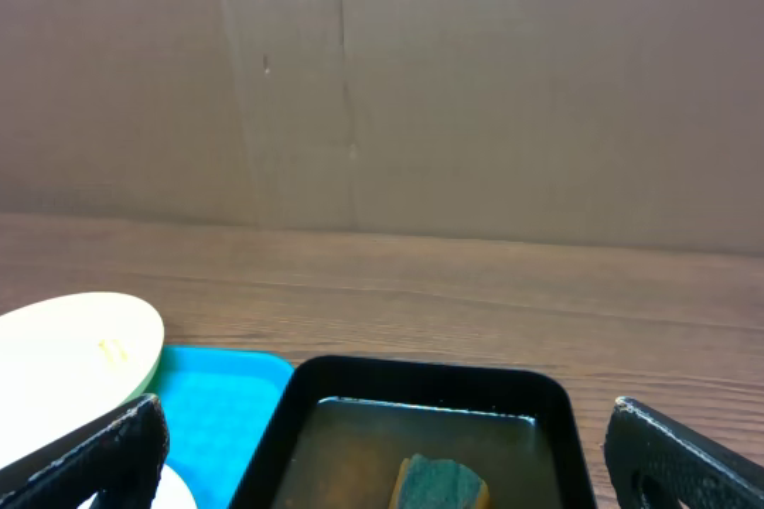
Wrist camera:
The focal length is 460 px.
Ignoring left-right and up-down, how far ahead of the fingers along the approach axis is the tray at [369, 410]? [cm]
18.7 centimetres
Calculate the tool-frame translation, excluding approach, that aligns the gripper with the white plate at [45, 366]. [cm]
28.5 centimetres left, 17.5 centimetres down
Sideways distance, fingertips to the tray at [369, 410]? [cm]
1.1 centimetres left
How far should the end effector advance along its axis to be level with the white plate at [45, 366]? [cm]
23.4 centimetres
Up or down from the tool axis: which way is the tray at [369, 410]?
down
